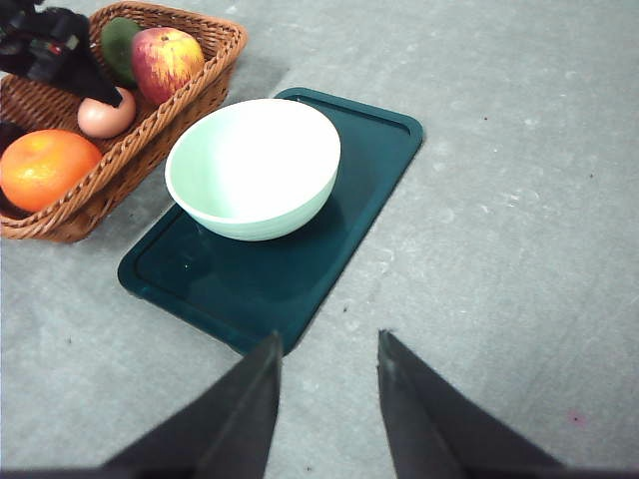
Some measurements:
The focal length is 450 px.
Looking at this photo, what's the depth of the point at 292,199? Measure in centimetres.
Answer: 38.5 cm
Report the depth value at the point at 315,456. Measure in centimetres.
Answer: 27.6 cm
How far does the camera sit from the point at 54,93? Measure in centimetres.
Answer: 46.6 cm
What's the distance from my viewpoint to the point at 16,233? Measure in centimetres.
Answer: 32.5 cm
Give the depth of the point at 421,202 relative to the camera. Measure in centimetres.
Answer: 38.3 cm
